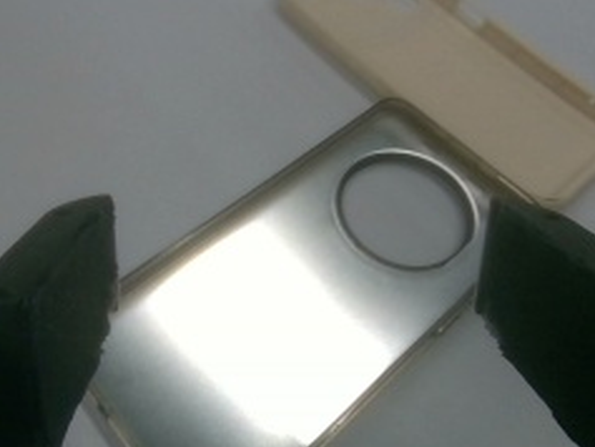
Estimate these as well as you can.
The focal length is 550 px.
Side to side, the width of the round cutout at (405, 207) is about 2 inches.
